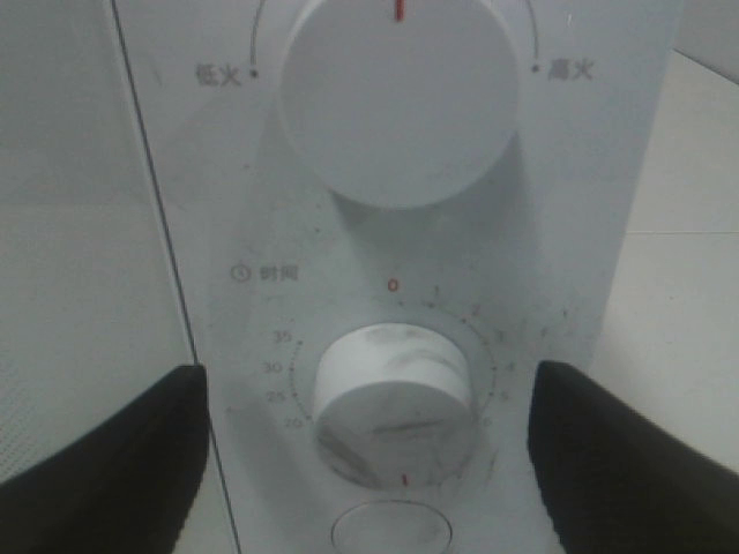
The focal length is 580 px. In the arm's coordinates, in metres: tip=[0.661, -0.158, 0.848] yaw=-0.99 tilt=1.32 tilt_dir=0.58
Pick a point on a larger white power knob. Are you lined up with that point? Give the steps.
Larger white power knob: at (398, 97)
Going straight down, the gripper lands at: (369, 404)
Error right in the image ≈ 0.002 m
Error up in the image ≈ 0.003 m
Image right, in the arm's axes = (cos(yaw), sin(yaw)) = (cos(-0.99), sin(-0.99)) = (0.549, -0.836)
Image up, in the arm's axes = (-sin(yaw), cos(yaw)) = (0.836, 0.549)
Move = error right · image right + error up · image up = 0.002 · (0.549, -0.836) + 0.003 · (0.836, 0.549) = (0.004, 0.000) m
Target = tip + move = (0.661, -0.158) + (0.004, 0.000) = (0.665, -0.158) m
Length of the move = √(0.004² + 0.000²) = 0.004 m
Lined up (within 0.02 m)? 0.004 < 0.02, so yes
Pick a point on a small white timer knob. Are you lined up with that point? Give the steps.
Small white timer knob: at (393, 398)
Going straight down, the gripper lands at: (369, 404)
Error right in the image ≈ 0.005 m
Error up in the image ≈ -0.001 m
Image right, in the arm's axes = (cos(yaw), sin(yaw)) = (cos(-0.99), sin(-0.99)) = (0.549, -0.836)
Image up, in the arm's axes = (-sin(yaw), cos(yaw)) = (0.836, 0.549)
Move = error right · image right + error up · image up = 0.005 · (0.549, -0.836) + (-0.001) · (0.836, 0.549) = (0.002, -0.005) m
Target = tip + move = (0.661, -0.158) + (0.002, -0.005) = (0.663, -0.163) m
Length of the move = √(0.002² + (-0.005)²) = 0.005 m
Lined up (within 0.02 m)? 0.005 < 0.02, so yes
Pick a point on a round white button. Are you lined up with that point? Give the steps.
Round white button: at (392, 532)
Going straight down, the gripper lands at: (369, 404)
Error right in the image ≈ 0.010 m
Error up in the image ≈ 0.011 m (as if seen from straight overhead; perspective puts the point's pixel below the landing spot)
Image right, in the arm's axes = (cos(yaw), sin(yaw)) = (cos(-0.99), sin(-0.99)) = (0.549, -0.836)
Image up, in the arm's axes = (-sin(yaw), cos(yaw)) = (0.836, 0.549)
Move = error right · image right + error up · image up = 0.010 · (0.549, -0.836) + 0.011 · (0.836, 0.549) = (0.015, -0.002) m
Target = tip + move = (0.661, -0.158) + (0.015, -0.002) = (0.676, -0.160) m
Length of the move = √(0.015² + (-0.002)²) = 0.015 m
Lined up (within 0.02 m)? 0.015 < 0.02, so yes
